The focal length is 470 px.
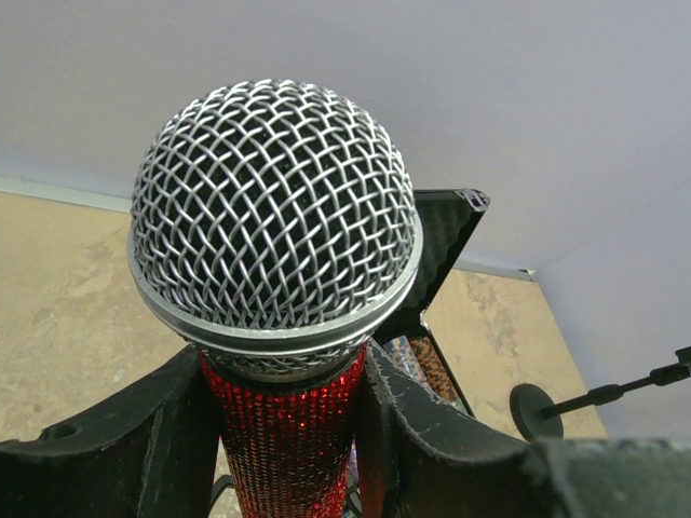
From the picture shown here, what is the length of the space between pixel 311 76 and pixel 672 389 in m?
0.811

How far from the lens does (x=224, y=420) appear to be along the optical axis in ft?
0.253

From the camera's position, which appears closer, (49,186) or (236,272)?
(236,272)

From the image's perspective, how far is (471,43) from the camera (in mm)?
516

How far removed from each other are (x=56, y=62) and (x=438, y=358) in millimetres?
581

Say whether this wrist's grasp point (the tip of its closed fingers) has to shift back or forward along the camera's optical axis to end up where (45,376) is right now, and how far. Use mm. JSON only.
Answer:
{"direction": "forward", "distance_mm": 274}

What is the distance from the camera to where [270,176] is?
0.066 meters

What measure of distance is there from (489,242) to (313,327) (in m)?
0.883

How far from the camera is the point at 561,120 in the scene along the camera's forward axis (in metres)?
0.657

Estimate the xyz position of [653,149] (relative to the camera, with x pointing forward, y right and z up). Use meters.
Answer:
(0.763, 0.485, 0.173)

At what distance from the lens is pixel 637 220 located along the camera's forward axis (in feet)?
3.043

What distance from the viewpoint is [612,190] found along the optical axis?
0.844 metres

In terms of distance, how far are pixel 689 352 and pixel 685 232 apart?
36.0cm

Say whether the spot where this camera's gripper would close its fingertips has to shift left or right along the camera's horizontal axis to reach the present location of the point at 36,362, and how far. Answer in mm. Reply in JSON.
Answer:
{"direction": "left", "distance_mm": 279}

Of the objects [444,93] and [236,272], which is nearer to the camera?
[236,272]

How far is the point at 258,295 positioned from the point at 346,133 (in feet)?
0.092

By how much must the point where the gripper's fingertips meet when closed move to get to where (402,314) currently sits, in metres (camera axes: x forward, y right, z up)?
(0.538, 0.100, -0.056)

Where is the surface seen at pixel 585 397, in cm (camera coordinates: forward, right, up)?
(72.4, 36.3, -21.1)

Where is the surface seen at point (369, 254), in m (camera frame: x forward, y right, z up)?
(0.072, 0.004, 0.001)

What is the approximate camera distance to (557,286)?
1.038 metres

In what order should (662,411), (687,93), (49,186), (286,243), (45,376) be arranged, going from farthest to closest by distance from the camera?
(662,411)
(687,93)
(49,186)
(45,376)
(286,243)

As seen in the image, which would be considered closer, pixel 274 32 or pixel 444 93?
pixel 274 32

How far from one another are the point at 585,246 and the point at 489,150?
17.97 inches

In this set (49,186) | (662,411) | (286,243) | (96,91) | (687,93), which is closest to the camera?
(286,243)

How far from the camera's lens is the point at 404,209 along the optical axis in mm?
77

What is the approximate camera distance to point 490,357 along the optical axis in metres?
0.814

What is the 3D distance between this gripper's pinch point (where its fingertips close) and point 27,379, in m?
0.395
